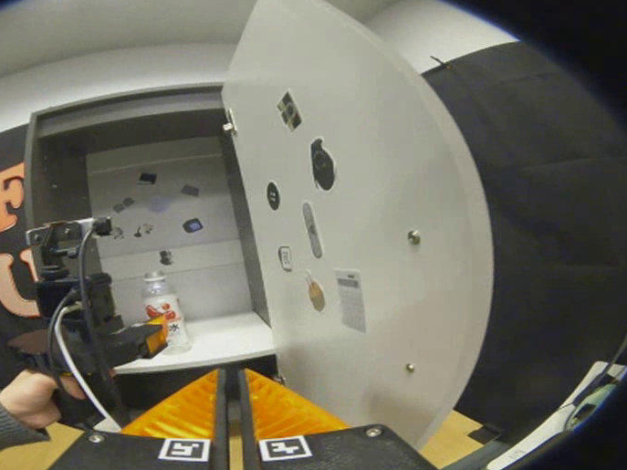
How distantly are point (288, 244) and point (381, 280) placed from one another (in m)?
0.167

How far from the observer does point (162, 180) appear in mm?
733

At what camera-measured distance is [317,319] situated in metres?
0.298

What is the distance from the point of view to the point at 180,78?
3.885 ft

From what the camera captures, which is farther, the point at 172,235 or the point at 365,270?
the point at 172,235

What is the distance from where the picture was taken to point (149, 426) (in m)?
0.067

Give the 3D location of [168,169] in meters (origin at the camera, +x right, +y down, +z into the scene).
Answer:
(-0.404, -0.227, 0.743)

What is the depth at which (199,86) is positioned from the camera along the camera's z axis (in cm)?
51.6

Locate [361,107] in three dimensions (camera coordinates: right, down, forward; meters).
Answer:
(0.037, -0.093, 0.172)

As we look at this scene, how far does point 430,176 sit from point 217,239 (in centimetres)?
73.5

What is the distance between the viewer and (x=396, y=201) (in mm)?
166

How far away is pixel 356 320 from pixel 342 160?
5.53 inches

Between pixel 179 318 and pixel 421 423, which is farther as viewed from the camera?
pixel 179 318

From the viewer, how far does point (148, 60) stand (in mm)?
1084

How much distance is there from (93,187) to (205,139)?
14.78 inches

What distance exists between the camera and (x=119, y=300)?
0.650m

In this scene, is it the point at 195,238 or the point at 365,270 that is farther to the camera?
the point at 195,238

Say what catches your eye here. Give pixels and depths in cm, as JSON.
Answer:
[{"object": "door", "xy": [370, 225], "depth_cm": 19.5}]
